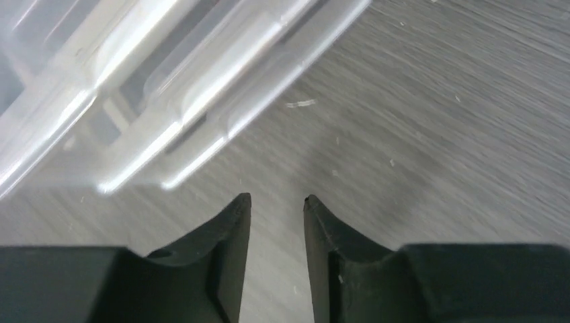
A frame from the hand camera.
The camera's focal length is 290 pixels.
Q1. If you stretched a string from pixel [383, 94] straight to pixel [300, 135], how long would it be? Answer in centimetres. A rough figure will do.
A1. 7

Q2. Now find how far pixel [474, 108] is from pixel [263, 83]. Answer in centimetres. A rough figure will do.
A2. 16

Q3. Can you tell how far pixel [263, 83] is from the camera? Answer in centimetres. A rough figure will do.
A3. 24

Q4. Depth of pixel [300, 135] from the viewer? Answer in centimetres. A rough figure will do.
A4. 23

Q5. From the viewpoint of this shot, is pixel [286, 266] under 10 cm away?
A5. no

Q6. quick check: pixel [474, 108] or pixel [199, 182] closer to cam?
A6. pixel [474, 108]

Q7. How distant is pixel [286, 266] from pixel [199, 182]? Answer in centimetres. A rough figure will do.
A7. 10

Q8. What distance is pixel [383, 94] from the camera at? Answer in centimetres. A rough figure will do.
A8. 22

